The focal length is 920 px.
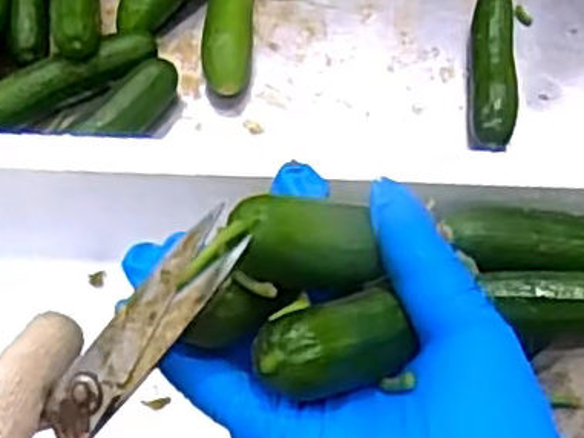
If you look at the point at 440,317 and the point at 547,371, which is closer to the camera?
the point at 440,317

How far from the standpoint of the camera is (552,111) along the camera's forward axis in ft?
1.925

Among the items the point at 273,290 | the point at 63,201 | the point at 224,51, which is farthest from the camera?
the point at 224,51

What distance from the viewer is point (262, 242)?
27.2cm

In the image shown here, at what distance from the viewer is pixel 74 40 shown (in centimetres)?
53.9

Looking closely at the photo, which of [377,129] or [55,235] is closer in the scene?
[55,235]

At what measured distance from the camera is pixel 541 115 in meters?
0.586

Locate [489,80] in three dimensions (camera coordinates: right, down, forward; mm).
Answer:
(124, -87, 568)

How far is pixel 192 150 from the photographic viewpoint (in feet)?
1.852

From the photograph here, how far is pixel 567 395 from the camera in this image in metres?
0.435

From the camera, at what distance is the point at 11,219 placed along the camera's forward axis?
1.626 ft

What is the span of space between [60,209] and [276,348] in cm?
26.9

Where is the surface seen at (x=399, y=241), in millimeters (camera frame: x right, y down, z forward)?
(36, 8, 311)

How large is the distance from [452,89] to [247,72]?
0.439ft

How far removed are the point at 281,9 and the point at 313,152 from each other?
0.362 ft

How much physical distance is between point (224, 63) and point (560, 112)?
0.219m

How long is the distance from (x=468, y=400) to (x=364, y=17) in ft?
1.254

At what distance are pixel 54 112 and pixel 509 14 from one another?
29.7 cm

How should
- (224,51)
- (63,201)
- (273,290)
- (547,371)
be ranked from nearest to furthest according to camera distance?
(273,290) < (547,371) < (63,201) < (224,51)

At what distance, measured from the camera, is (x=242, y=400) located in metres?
0.300

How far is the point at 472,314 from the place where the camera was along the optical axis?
303 millimetres

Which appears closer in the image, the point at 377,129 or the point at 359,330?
the point at 359,330

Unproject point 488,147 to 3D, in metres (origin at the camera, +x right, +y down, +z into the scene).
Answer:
(0.122, -0.044, 0.568)
